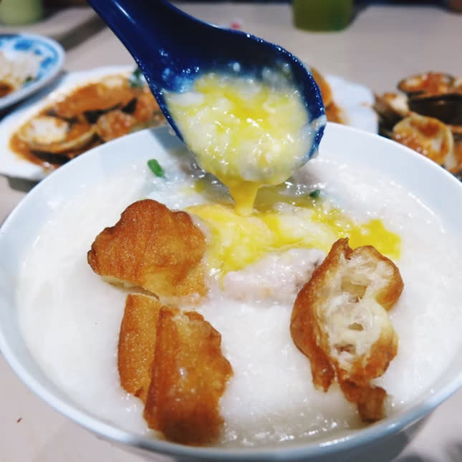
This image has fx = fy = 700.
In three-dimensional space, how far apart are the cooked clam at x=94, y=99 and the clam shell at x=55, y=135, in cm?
4.5 cm.
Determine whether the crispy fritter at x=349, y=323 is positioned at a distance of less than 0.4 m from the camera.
Yes.
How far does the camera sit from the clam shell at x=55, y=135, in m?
0.400 m.
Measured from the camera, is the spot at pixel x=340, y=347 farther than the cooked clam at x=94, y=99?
No.
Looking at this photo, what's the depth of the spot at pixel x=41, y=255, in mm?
278 mm.
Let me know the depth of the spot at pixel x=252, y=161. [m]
0.280 m.
